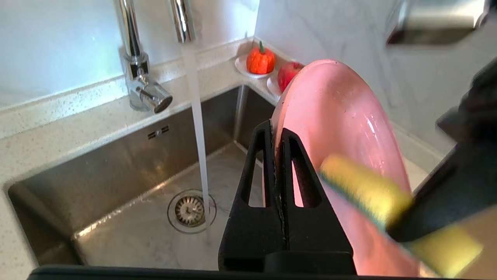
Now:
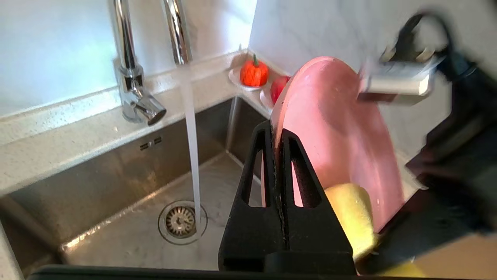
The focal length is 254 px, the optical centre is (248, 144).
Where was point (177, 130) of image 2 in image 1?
[184, 119]
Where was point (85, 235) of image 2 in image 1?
[97, 224]
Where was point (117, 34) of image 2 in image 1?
[122, 22]
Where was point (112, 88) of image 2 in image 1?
[118, 77]
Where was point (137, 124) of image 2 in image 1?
[144, 112]
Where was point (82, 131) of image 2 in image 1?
[90, 120]
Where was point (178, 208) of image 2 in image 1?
[186, 198]
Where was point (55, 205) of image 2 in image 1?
[66, 194]
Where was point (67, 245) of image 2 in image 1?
[80, 233]
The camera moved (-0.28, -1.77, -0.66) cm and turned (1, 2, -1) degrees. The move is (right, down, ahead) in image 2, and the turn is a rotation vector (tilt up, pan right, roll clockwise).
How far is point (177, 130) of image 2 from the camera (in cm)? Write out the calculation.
In image 1: (184, 119)
Lens distortion: small
Corrected for the turn = (184, 119) rotated by (-1, -2, 1) degrees = (175, 122)
Shift in y = 122 - 130 = -8 px, too small to triangulate
Depth by eye ~ 59.3 cm
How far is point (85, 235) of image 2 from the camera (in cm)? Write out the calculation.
In image 1: (97, 224)
Lens distortion: small
Corrected for the turn = (97, 224) rotated by (-1, -2, 1) degrees = (82, 228)
Shift in y = 228 - 235 = -7 px, too small to triangulate
Depth by eye ~ 58.6 cm
